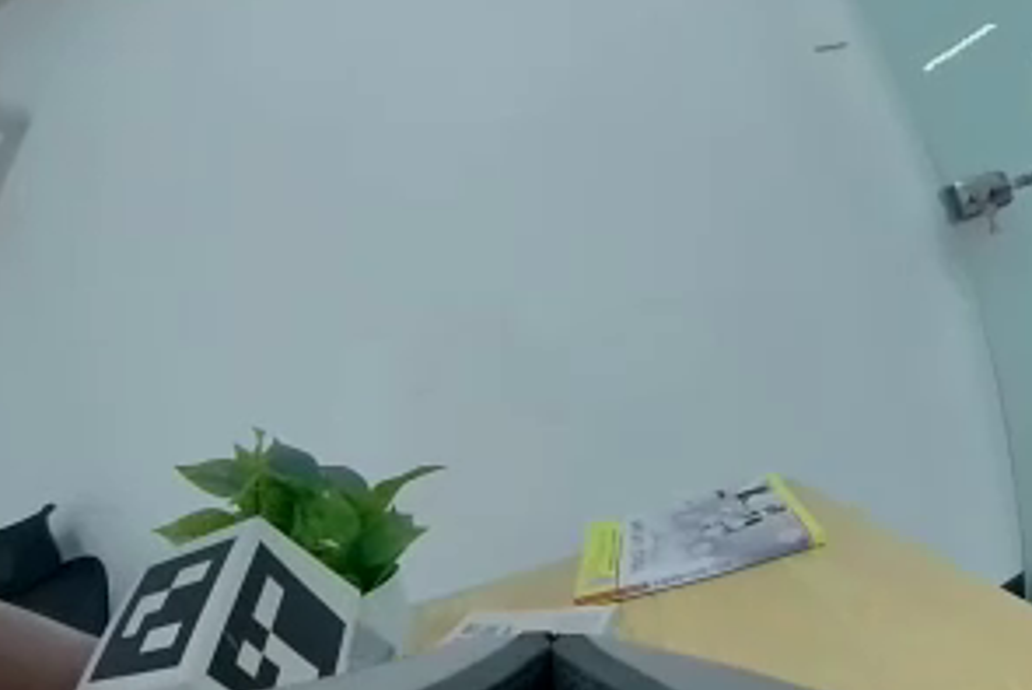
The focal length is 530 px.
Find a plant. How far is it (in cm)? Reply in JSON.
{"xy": [306, 509], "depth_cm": 46.2}
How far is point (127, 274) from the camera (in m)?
0.947
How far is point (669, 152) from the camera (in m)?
0.969
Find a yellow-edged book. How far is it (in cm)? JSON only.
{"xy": [701, 534], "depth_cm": 58.6}
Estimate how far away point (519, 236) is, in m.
0.971
